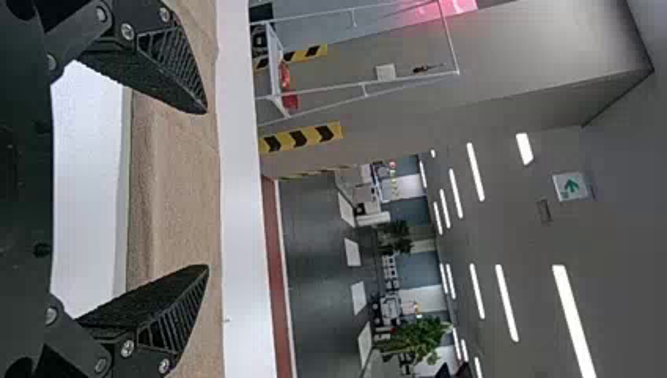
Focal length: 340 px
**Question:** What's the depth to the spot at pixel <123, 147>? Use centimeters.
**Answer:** 34.2cm.

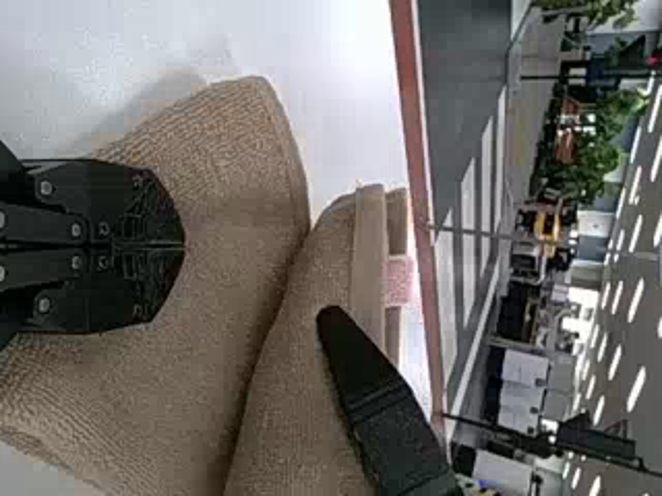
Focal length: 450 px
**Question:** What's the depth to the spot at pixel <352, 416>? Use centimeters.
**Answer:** 16.4cm.

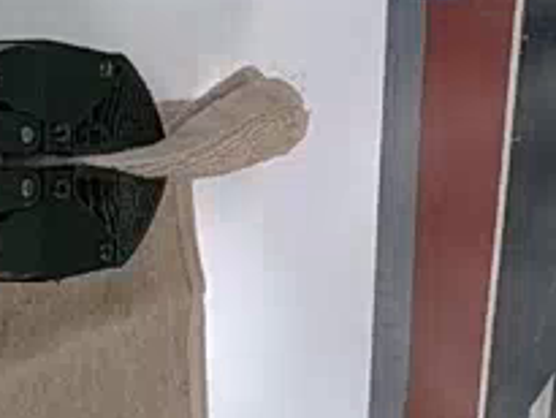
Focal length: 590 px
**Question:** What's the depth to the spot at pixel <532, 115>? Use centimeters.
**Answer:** 311.7cm.

